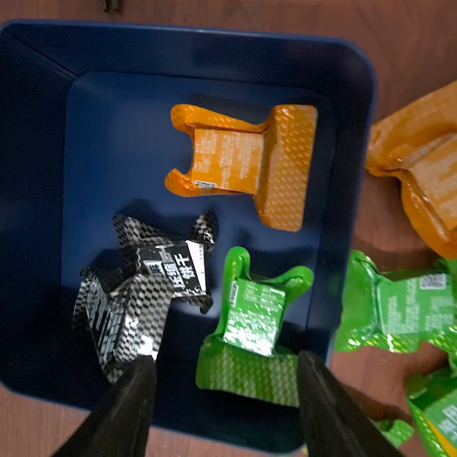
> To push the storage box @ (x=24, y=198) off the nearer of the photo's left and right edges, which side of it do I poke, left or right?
right
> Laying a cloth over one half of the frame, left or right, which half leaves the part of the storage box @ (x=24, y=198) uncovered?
right
